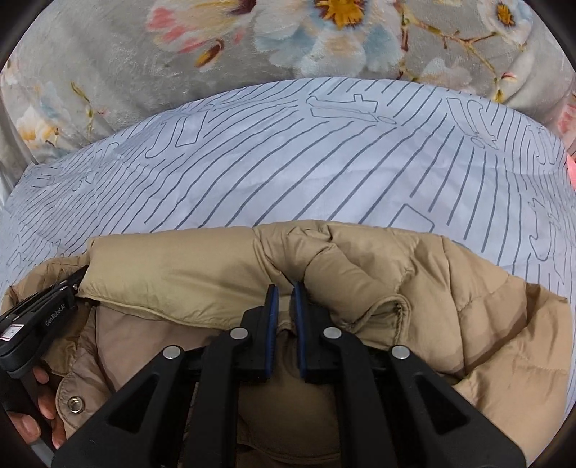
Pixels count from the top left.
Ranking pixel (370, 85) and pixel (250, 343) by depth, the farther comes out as pixel (370, 85).
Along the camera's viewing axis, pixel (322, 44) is 22 centimeters out.
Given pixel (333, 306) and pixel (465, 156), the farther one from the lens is pixel (465, 156).
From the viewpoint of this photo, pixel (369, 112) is 23 centimeters away.
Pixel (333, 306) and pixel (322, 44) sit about 32 centimeters from each other.
